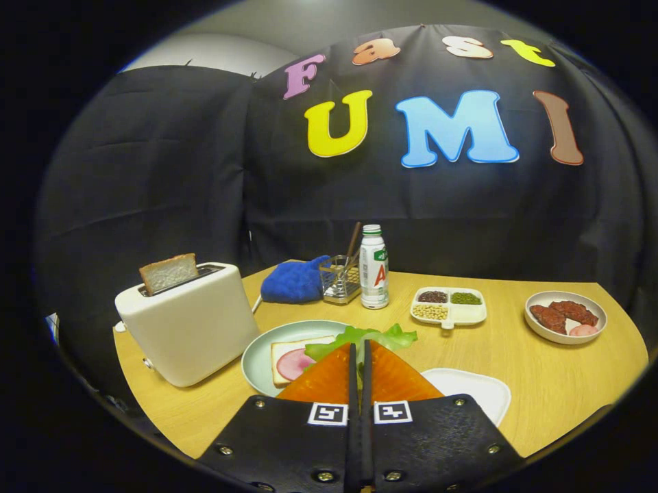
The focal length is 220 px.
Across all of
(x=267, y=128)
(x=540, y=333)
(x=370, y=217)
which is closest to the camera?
(x=540, y=333)

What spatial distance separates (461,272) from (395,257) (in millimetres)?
225

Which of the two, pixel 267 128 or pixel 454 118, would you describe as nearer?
pixel 454 118

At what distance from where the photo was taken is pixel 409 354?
11.80 inches

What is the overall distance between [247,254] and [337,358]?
118.1 cm

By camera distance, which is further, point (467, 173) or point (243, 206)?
point (243, 206)

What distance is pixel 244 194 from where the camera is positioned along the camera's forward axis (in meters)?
1.117

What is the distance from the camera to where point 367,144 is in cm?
69.2

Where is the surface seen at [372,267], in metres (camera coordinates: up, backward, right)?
(-0.050, -0.458, 0.090)

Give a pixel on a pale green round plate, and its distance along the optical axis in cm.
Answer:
(263, 349), 32.8 cm

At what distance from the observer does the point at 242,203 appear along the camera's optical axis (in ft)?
3.740

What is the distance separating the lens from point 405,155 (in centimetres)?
62.3

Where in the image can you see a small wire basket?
[341,279]

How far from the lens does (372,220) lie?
0.734 m

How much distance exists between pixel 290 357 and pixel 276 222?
31.74 inches

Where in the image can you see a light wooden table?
[533, 383]

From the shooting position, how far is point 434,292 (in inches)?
19.36

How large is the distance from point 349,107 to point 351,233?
1.864 ft

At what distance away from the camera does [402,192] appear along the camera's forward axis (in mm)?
655

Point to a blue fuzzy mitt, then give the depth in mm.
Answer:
(294, 281), 549 mm

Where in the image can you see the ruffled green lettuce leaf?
[366,337]

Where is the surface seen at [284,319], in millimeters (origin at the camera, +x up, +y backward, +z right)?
(-181, -464, -101)

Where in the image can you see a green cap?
(372, 235)
